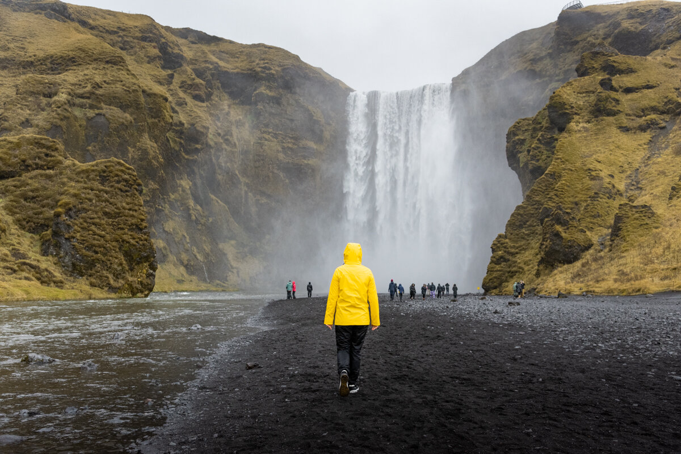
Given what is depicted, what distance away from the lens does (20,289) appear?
3031cm

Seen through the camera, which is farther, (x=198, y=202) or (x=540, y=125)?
(x=198, y=202)

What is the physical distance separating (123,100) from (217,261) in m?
29.0

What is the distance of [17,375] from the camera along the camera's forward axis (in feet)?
24.4

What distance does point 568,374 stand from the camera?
22.6 ft

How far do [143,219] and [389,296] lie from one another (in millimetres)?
26073

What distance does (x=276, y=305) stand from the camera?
29391 mm

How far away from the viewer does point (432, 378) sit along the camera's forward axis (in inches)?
275

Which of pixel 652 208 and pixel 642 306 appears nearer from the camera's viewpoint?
pixel 642 306

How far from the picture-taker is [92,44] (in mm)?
66125

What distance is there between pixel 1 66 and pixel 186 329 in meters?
65.7

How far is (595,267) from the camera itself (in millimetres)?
29172

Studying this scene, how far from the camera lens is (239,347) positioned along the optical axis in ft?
36.1

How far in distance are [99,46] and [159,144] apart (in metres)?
17.4

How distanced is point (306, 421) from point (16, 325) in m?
15.0

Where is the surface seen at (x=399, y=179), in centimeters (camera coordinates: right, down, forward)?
(1109, -891, 7944)

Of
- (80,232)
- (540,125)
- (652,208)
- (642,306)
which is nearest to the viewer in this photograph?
(642,306)

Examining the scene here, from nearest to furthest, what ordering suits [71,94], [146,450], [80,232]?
[146,450] → [80,232] → [71,94]

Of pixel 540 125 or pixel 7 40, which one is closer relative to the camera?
pixel 540 125

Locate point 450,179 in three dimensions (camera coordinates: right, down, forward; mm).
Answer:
(19849, -8617, 76812)

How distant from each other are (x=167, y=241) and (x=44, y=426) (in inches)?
2561

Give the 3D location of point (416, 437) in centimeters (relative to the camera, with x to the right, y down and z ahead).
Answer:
(79, 219, 441)

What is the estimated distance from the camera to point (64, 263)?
36531 millimetres
